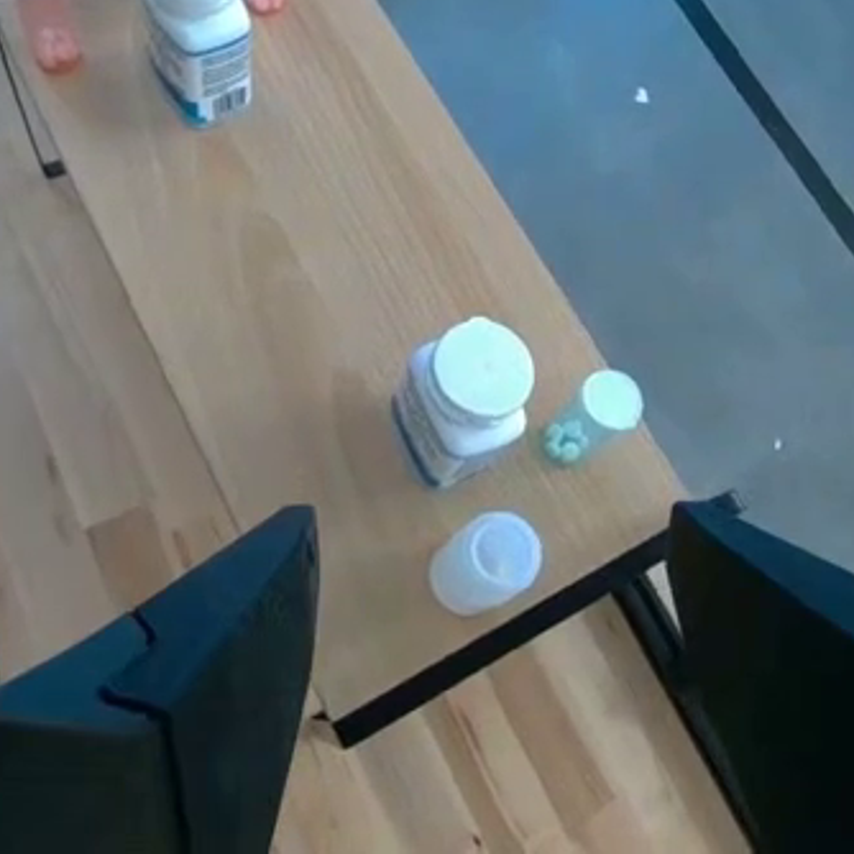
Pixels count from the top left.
Judged from the camera's view, is the sentence 'the small green bottle seen at (x=597, y=415) is not on the gripper's right' true or false?
False.
Ignoring the half of the frame that the small green bottle seen at (x=597, y=415) is missing from, which half remains to look at, left or right?
Right.
With y measured downward from the top of the image, whose center has the higher y number, the white-capped vial or the white jar?
The white-capped vial.
If the photo were flipped upside down, which of the white-capped vial or the white jar would end up nearer the bottom edge?
The white jar.
